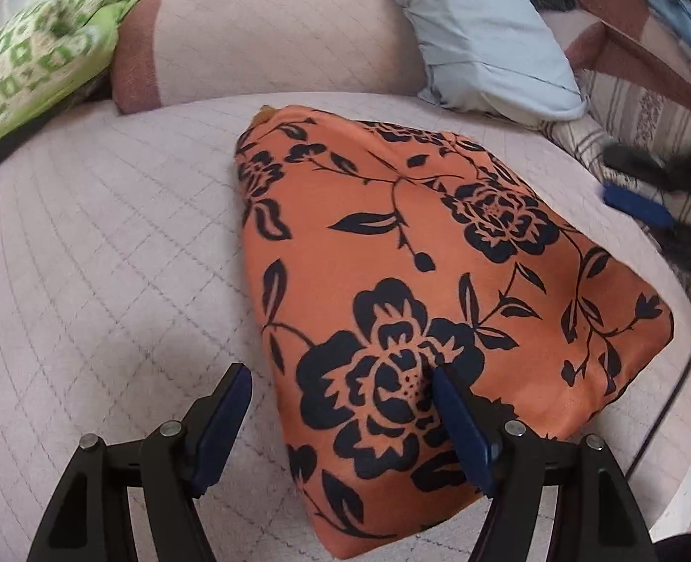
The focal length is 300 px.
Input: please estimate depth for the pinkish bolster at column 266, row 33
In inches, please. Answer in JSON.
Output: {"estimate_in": 11.9}
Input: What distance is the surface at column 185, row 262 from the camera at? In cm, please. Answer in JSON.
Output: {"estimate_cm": 16.3}
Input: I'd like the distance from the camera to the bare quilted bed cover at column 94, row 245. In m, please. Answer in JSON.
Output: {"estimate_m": 0.156}
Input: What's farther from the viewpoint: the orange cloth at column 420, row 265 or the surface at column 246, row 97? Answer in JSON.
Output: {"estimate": "surface at column 246, row 97"}
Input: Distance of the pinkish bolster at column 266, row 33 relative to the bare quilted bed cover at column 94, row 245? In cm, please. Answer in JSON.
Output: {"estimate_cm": 35.8}
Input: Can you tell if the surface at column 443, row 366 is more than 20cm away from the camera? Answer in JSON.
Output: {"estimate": false}
